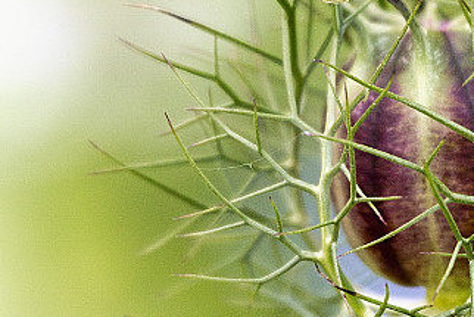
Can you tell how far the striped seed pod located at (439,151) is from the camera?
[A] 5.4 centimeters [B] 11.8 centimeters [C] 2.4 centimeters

[B]

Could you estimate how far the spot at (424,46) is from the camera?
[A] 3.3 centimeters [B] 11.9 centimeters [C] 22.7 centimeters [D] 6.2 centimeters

[B]

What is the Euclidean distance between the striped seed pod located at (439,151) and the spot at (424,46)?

0.9 centimeters

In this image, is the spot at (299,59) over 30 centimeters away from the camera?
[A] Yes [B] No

[B]

